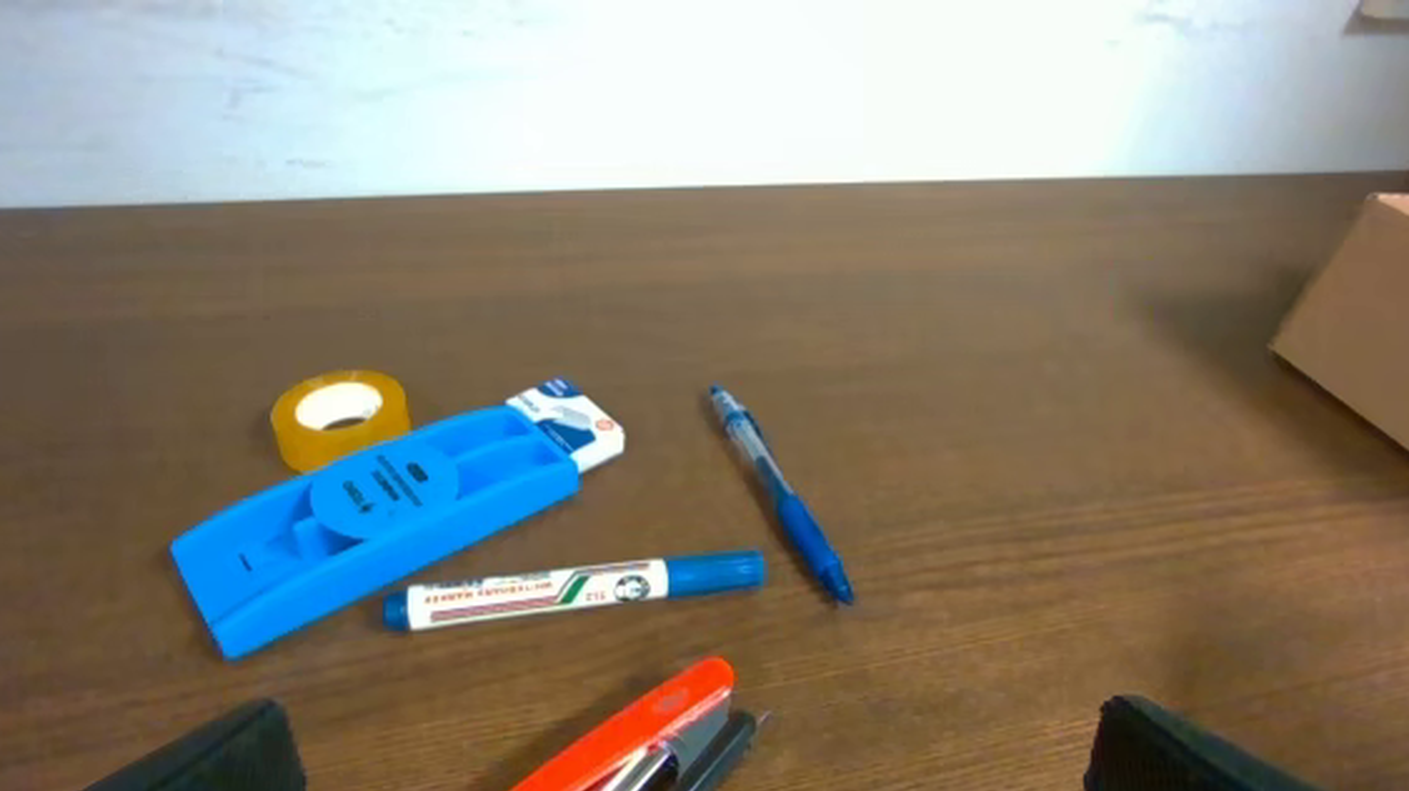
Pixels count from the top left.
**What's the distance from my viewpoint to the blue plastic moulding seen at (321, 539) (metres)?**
0.291 m

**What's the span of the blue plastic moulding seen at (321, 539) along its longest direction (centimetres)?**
17.2 cm

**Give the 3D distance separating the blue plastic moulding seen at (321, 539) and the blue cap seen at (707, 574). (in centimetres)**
14.0 cm

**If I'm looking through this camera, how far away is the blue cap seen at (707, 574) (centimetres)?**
31.0 cm

